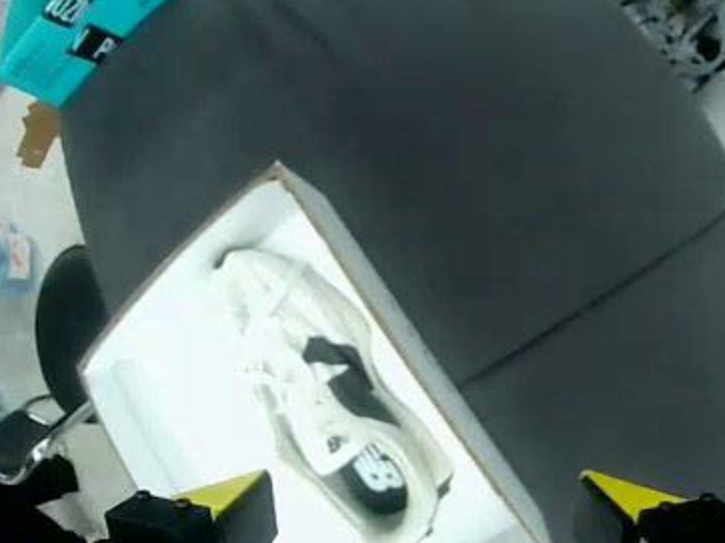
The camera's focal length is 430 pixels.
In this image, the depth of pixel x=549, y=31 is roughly 14 inches.
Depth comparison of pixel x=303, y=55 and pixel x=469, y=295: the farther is pixel x=303, y=55.
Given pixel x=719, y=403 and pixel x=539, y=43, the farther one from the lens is pixel x=539, y=43.
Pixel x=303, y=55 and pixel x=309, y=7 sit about 3 inches from each other.
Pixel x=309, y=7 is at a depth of 17 inches.
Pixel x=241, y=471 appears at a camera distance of 16 inches.
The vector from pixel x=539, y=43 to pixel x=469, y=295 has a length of 11 inches.
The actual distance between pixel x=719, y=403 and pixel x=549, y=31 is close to 17 inches.
